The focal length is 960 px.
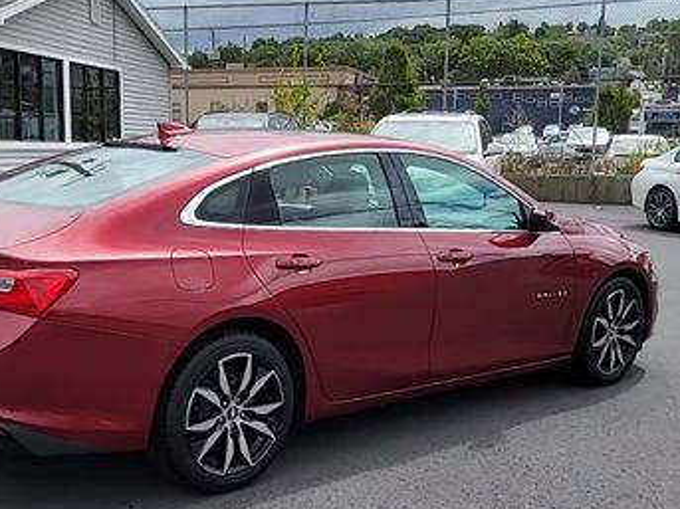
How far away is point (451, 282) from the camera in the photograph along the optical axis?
493 centimetres

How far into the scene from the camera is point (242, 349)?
409 centimetres

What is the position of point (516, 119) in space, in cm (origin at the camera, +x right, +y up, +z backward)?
(658, 502, -3681)

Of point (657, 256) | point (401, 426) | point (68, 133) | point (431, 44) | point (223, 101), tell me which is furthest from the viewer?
point (223, 101)

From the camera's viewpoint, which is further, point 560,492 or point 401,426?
point 401,426

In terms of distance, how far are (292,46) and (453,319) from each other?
1873 centimetres

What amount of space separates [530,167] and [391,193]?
16.0 meters

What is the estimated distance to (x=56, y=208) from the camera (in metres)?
4.06

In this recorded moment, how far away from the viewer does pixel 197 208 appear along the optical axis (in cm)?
415

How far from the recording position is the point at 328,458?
4631 millimetres

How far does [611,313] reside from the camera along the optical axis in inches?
235

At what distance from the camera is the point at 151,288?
3.82 meters

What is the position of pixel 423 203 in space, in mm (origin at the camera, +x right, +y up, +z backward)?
(429, 265, -5040)

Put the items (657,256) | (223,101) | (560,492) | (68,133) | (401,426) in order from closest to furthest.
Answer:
(560,492)
(401,426)
(657,256)
(68,133)
(223,101)

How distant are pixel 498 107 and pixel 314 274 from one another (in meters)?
35.5

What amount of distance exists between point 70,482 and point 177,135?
1.85 meters

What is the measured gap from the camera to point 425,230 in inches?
194

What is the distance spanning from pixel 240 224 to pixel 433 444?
1543 millimetres

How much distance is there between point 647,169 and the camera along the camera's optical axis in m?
15.1

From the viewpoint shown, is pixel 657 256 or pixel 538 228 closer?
pixel 538 228

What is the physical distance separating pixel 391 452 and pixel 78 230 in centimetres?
192

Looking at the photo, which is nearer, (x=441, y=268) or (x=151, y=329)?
(x=151, y=329)

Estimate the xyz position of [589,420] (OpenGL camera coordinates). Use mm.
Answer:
(1372, -918, -5336)
